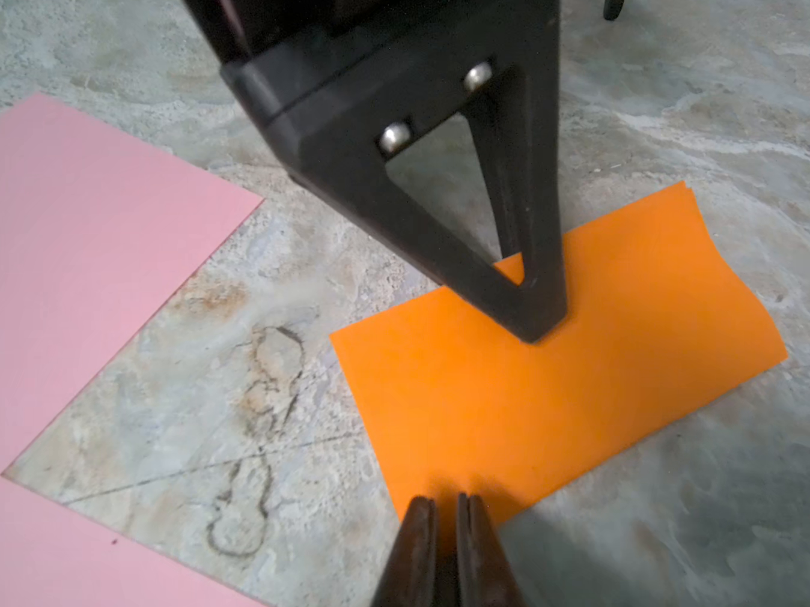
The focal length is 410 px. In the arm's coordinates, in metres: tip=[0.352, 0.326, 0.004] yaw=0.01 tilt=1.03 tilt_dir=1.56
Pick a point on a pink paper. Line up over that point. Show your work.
Pink paper: at (5, 582)
Spot straight below the gripper: (440, 532)
Gap right in the picture: about -0.096 m
Gap up in the picture: about -0.010 m
Picture right, in the arm's axes = (cos(yaw), sin(yaw)) = (cos(0.01), sin(0.01)) = (1.000, 0.010)
Picture up, in the arm's axes = (-sin(yaw), cos(yaw)) = (-0.010, 1.000)
Move = gap right * picture right + gap up * picture up = -0.096 * (1.000, 0.010) + (-0.010) * (-0.010, 1.000) = (-0.096, -0.011) m
Goal = tip + move = (0.352, 0.326) + (-0.096, -0.011) = (0.256, 0.315) m
Length of the move = sqrt((-0.096)^2 + (-0.011)^2) = 0.097 m
Lined up to begin with (within 0.02 m)? 0.097 >= 0.02, so no
